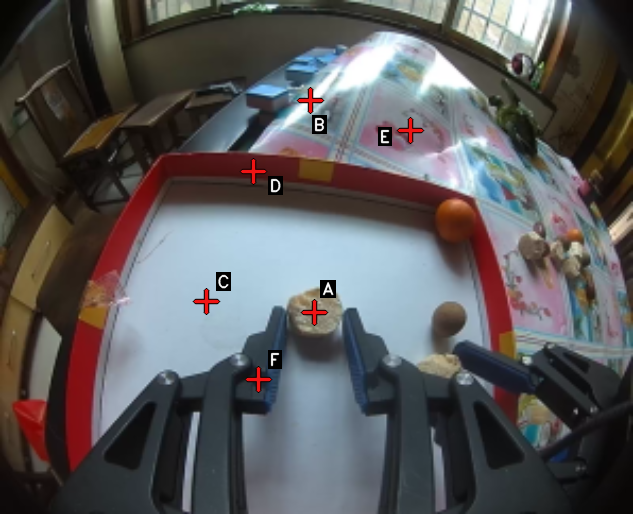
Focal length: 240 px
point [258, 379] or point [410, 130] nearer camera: point [258, 379]
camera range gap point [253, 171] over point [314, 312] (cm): 5.3
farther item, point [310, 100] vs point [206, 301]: point [310, 100]
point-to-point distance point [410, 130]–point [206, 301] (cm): 27.6
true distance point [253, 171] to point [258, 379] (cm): 14.6
